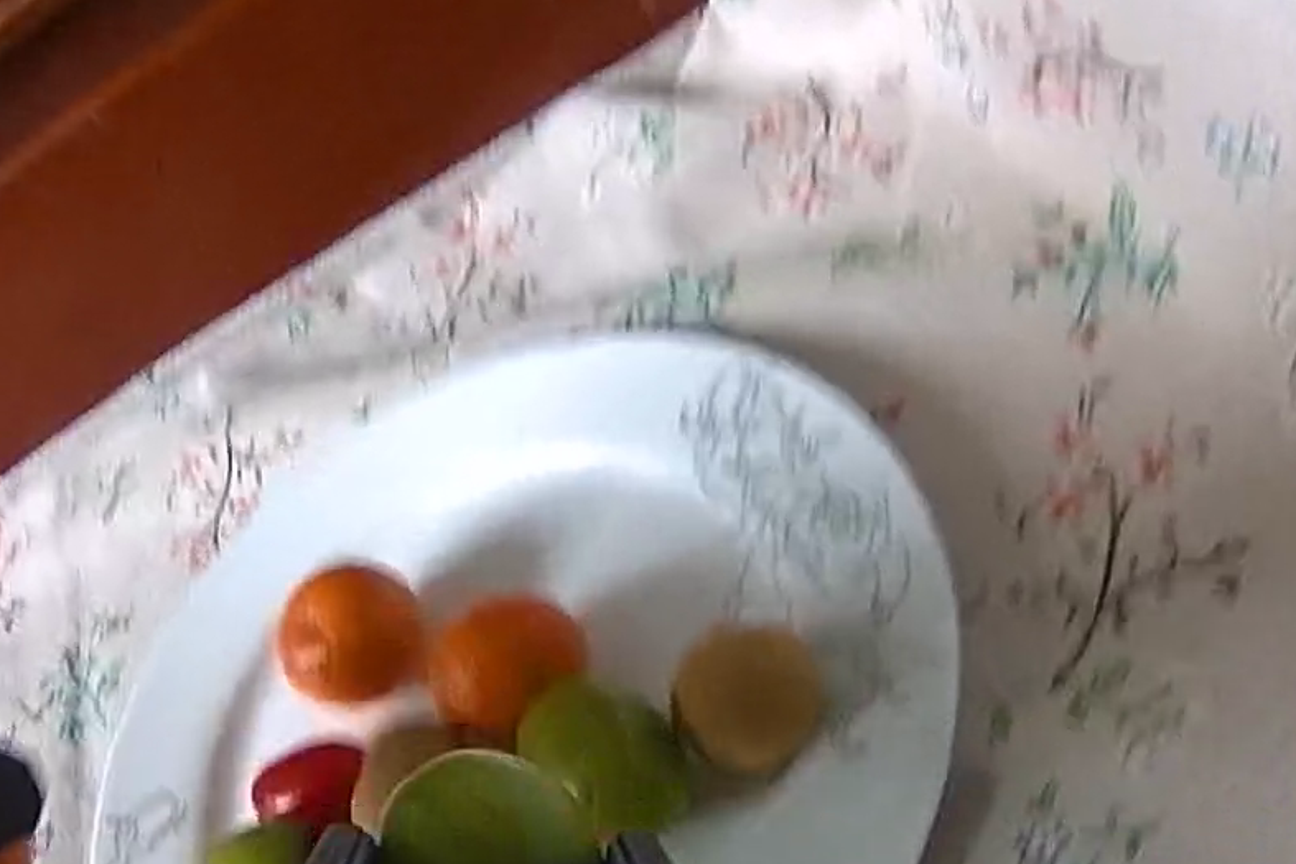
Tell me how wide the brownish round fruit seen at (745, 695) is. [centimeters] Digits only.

3

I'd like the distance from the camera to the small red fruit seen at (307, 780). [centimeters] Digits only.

25

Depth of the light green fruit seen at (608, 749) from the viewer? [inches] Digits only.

8

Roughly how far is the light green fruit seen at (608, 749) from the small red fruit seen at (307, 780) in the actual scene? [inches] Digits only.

3

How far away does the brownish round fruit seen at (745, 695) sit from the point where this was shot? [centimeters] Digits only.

21

